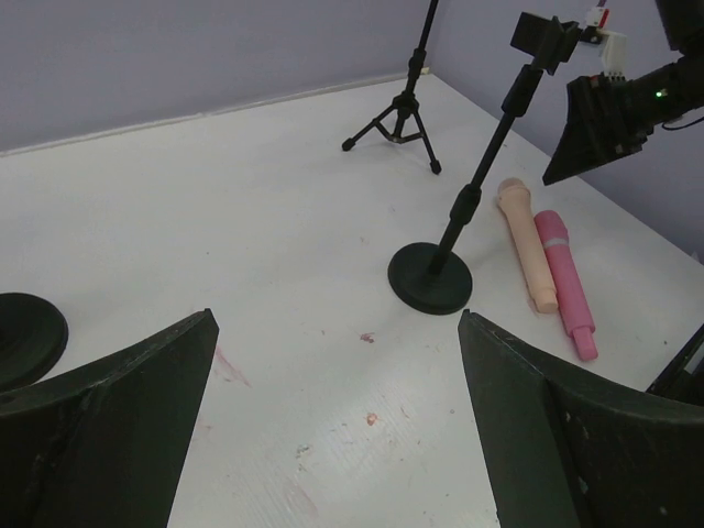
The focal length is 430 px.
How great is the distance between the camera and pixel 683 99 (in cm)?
42.1

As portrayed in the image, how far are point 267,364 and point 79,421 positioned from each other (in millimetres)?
373

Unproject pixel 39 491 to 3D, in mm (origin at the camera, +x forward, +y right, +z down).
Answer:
(67, -50, 35)

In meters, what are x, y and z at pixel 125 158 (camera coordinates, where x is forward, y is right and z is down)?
(0.601, -0.322, -0.155)

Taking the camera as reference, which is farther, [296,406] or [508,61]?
[508,61]

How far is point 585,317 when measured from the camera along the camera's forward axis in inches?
20.58

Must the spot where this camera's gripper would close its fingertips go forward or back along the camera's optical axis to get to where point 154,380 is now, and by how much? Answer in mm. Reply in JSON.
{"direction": "back", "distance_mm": 44}

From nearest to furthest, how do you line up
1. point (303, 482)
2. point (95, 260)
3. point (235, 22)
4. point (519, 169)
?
point (303, 482) < point (95, 260) < point (235, 22) < point (519, 169)

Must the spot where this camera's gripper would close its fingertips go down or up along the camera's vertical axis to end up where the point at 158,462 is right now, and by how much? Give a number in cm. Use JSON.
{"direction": "down", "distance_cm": 3.0}

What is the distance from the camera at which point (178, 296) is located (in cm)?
47.2

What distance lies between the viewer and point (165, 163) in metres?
0.611

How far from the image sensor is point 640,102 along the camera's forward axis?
1.458 feet

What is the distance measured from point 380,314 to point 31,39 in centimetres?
53.1

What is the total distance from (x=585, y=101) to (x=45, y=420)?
0.533 m

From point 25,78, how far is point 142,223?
0.236 m

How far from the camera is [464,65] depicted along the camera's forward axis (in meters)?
0.933

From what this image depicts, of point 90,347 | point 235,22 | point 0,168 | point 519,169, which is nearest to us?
point 90,347

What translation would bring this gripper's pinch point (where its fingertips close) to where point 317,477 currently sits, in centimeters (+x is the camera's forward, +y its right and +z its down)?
(23.0, -2.7, 16.6)

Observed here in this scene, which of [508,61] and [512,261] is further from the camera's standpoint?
[508,61]

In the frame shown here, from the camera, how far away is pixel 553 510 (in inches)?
3.20

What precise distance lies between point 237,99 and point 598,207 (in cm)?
65.5

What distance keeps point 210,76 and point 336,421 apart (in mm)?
571

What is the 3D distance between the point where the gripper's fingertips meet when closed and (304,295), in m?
0.360

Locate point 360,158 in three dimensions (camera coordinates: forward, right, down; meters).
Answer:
(0.705, 0.009, -0.180)

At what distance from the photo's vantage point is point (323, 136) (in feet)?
2.384

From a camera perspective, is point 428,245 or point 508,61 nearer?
point 428,245

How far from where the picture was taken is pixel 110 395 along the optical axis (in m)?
0.086
